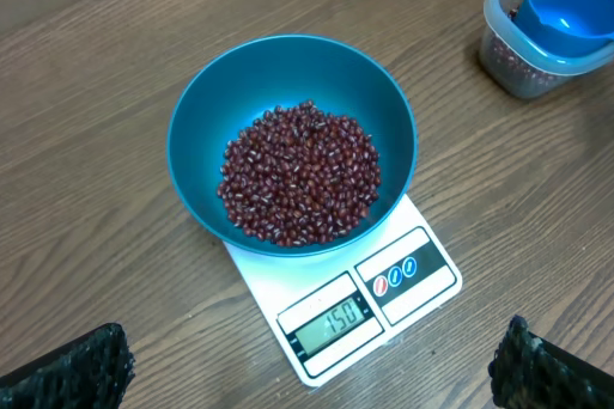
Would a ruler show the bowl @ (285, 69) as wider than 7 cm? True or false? true
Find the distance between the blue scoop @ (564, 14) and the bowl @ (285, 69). My estimate is 29.4 cm.
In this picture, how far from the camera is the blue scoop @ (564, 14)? About 38.5 cm.
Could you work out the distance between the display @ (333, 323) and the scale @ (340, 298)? About 2.0 cm apart.
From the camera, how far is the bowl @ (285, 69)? Roughly 31.3 cm.
